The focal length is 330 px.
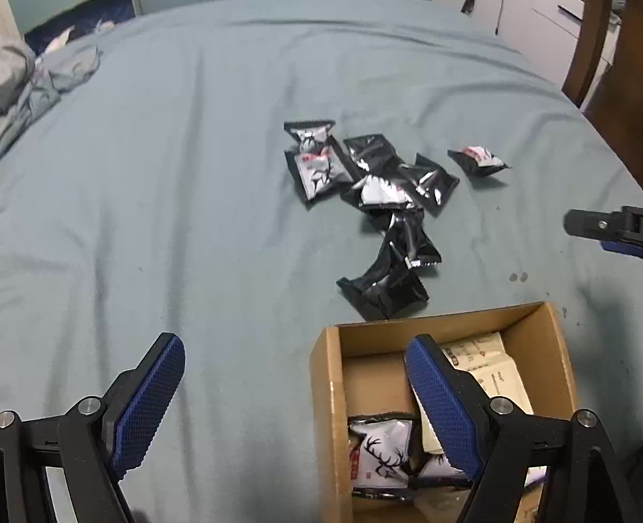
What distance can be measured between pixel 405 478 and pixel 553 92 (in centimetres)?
75.8

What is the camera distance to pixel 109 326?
0.234m

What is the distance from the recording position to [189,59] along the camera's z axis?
1.535 feet

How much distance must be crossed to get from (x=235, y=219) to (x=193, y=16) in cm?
68.0

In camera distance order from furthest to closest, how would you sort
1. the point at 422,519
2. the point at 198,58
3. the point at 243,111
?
the point at 198,58 → the point at 243,111 → the point at 422,519

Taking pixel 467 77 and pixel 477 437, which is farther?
pixel 467 77

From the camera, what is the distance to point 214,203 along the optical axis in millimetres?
308

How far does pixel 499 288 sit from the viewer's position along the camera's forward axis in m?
0.291

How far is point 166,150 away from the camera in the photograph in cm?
34.3

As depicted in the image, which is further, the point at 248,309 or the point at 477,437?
the point at 248,309

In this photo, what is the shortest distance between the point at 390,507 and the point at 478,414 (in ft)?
0.600

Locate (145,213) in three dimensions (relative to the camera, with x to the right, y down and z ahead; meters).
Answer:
(-0.175, -0.047, 0.296)

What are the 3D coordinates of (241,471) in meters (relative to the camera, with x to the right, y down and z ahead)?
(-0.053, 0.149, 0.196)

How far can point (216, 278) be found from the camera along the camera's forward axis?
10.62 inches

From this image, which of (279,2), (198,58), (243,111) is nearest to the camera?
(243,111)

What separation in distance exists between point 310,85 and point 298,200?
0.729 feet

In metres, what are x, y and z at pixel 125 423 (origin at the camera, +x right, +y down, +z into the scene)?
(-0.047, 0.041, 0.064)

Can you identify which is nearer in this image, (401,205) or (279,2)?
(401,205)

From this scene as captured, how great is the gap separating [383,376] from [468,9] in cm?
184.9

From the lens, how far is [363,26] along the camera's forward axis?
57.1 centimetres

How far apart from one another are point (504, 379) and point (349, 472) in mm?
129

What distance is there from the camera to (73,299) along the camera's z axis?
9.48 inches

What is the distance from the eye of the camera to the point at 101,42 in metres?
0.564
